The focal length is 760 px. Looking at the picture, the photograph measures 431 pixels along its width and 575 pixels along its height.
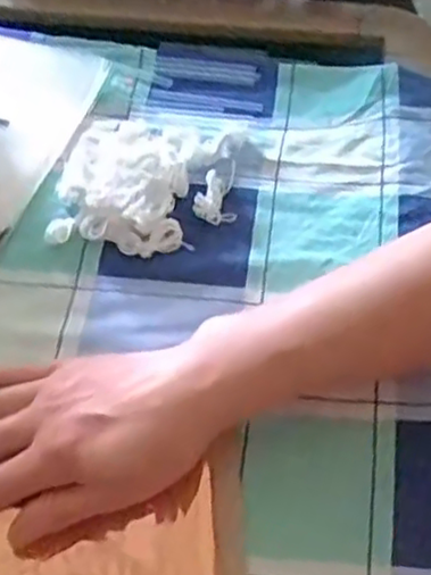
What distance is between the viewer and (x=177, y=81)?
0.542m

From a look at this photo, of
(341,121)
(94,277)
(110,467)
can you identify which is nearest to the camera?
(110,467)

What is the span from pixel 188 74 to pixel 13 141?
0.132 meters

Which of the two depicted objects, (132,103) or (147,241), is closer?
(147,241)

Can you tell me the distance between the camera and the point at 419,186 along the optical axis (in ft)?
1.557

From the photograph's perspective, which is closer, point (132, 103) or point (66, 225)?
point (66, 225)

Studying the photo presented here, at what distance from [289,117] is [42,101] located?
0.169m

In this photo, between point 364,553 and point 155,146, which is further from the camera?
point 155,146

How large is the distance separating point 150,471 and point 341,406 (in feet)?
0.355

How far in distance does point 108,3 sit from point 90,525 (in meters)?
0.396

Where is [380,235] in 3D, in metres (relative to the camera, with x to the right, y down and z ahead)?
(0.101, -0.032, 0.459)

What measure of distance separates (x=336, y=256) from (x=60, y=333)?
0.167 m

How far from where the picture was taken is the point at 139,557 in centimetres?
36.4

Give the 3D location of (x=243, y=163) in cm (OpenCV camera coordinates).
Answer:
(1.9, -8.1, 49.0)

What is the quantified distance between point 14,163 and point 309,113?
202 millimetres

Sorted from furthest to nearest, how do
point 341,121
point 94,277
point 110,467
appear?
point 341,121 > point 94,277 > point 110,467

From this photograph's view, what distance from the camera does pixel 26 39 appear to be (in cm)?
56.7

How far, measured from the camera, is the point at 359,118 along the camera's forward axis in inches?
19.94

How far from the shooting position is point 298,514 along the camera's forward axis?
1.240 feet

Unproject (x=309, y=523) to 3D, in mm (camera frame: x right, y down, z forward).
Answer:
(47, 117, 376)

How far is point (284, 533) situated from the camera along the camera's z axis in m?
0.373

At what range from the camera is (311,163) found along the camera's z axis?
1.613ft

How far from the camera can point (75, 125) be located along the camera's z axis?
517mm
